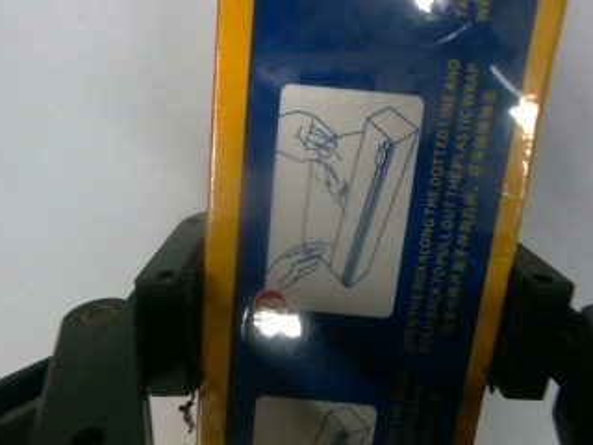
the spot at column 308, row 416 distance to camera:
3.1 in
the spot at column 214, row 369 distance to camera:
3.0 in
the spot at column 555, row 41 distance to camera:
2.5 in
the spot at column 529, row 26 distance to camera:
2.5 in
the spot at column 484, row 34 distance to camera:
2.5 in
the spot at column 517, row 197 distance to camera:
2.7 in
